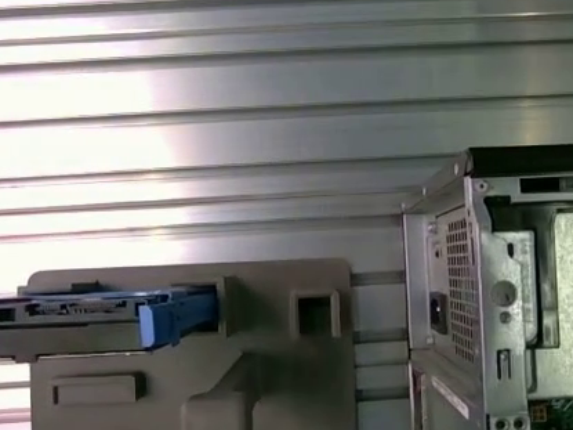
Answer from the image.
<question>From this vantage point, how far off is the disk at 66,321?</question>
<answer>Approximately 0.226m.</answer>
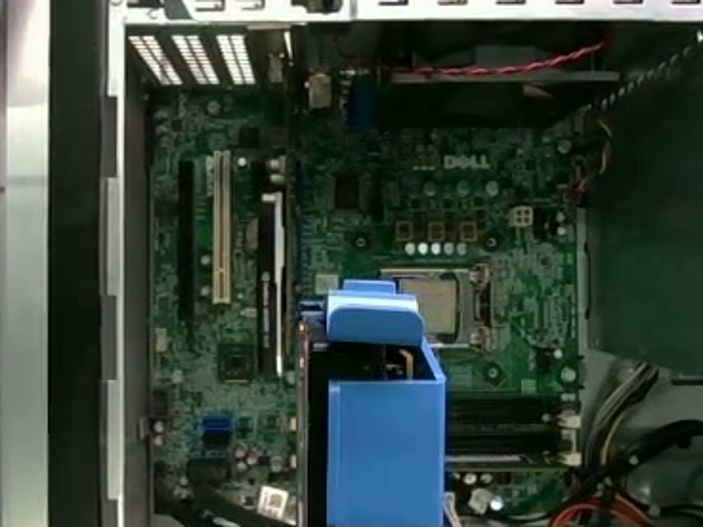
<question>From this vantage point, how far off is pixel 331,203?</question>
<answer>Approximately 0.433m.</answer>
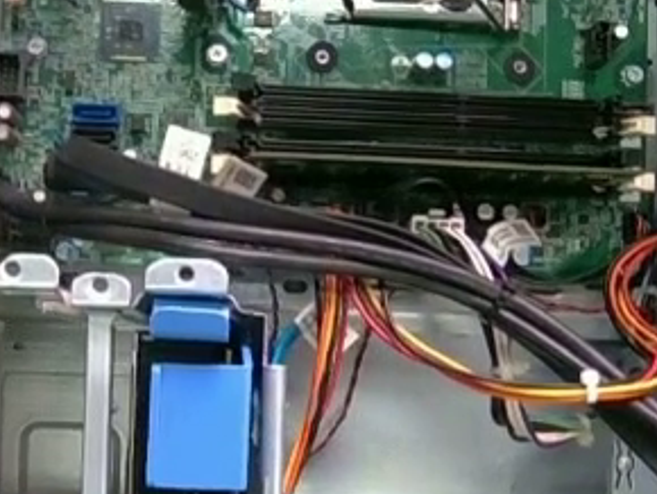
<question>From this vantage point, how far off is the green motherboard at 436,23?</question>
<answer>Approximately 0.348m.</answer>
